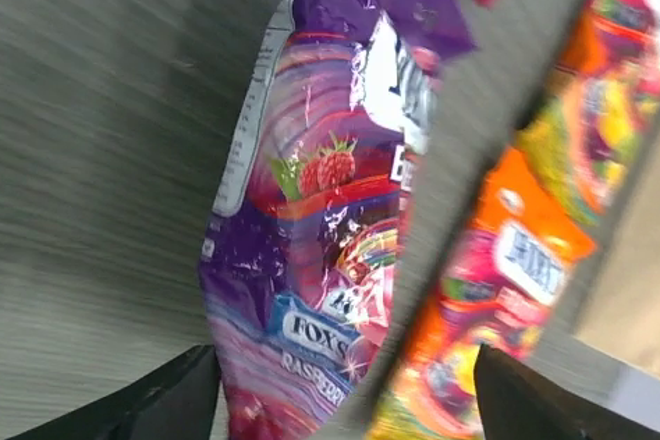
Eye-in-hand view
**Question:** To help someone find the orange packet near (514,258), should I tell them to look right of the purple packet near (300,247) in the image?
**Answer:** yes

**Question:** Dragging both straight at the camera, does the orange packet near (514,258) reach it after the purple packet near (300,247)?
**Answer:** yes

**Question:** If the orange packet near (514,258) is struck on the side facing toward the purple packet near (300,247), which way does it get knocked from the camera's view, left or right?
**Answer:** right

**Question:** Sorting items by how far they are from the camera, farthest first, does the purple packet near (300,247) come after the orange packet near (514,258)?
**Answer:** yes

